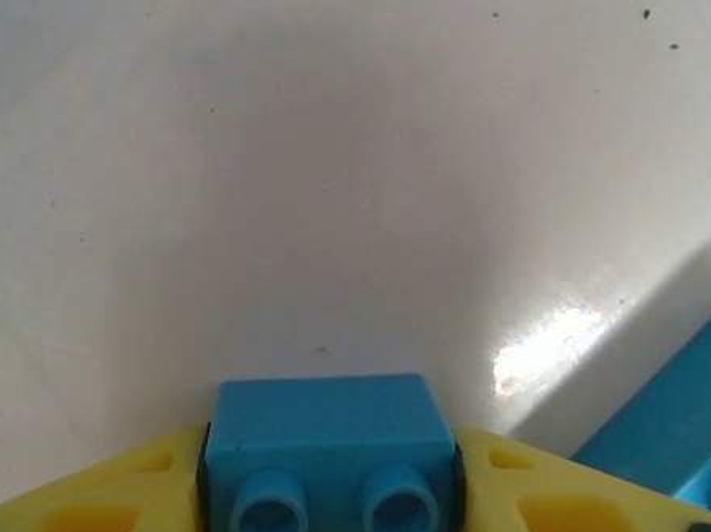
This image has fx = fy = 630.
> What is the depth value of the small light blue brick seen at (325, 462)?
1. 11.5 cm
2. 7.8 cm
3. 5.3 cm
2
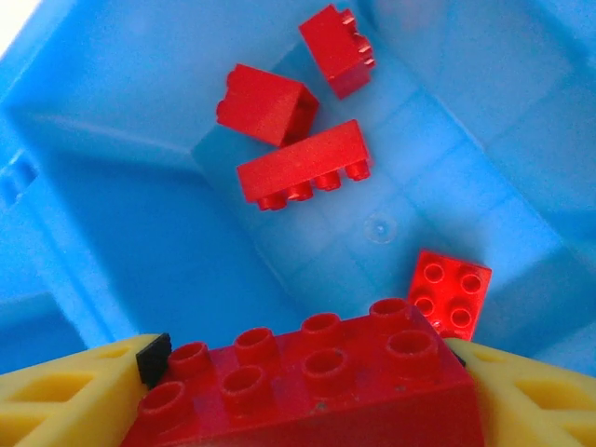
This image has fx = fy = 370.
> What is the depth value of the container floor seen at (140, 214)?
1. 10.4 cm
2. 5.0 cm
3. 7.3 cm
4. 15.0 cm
4
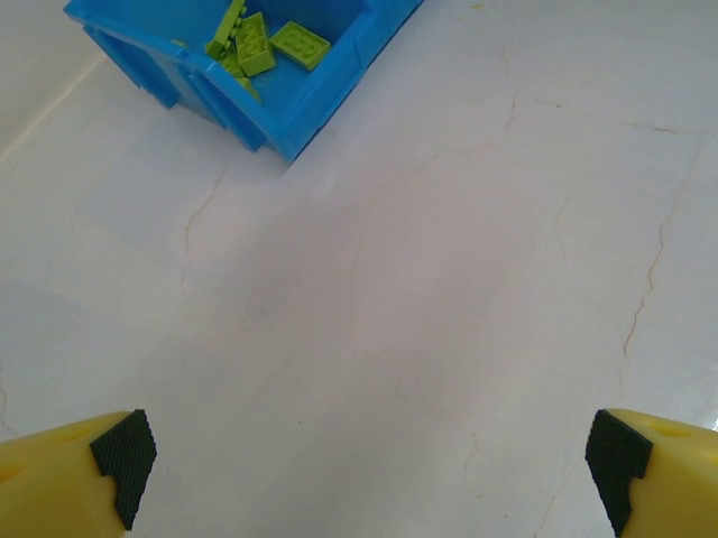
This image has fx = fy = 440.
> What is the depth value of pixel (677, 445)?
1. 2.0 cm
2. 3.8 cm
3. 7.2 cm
3
